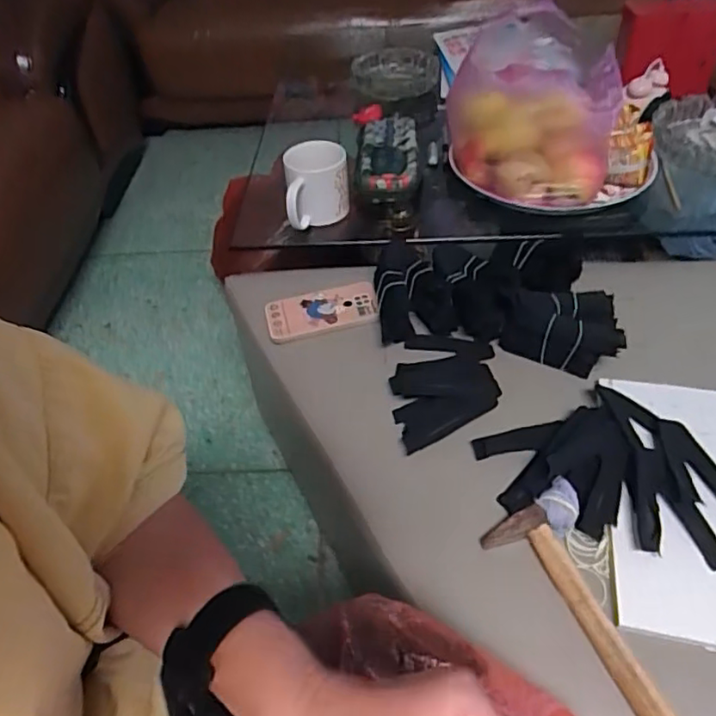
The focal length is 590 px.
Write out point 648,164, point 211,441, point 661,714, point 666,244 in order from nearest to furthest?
point 661,714, point 648,164, point 211,441, point 666,244

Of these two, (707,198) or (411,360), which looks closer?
(411,360)

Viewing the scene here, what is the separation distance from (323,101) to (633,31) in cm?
125.5

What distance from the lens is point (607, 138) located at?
2.816 feet

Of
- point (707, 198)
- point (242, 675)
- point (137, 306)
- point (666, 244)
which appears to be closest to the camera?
point (242, 675)

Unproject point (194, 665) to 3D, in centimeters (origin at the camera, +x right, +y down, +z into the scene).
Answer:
(-8.5, 16.0, 30.9)

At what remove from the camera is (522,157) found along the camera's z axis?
2.769ft

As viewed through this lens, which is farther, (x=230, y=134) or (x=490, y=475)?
(x=230, y=134)

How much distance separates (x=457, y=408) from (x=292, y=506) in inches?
18.11

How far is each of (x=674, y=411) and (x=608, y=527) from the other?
0.171 meters

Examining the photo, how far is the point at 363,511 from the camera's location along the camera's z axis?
67.6 centimetres

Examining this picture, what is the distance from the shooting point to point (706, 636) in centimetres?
51.1

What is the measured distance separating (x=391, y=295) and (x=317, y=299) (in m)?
0.125

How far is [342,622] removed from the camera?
0.427 meters

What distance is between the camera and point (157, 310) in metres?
1.427

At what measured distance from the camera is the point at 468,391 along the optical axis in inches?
27.05

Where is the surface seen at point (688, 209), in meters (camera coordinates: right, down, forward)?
(0.540, -0.243, 0.971)

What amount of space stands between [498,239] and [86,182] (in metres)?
1.082

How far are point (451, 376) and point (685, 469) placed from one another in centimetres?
26.5

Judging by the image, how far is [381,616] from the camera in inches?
17.45

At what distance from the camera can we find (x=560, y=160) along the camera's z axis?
2.840 feet

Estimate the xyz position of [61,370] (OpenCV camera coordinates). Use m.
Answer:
(-0.159, 0.007, 0.319)

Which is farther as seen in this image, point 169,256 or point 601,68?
point 169,256
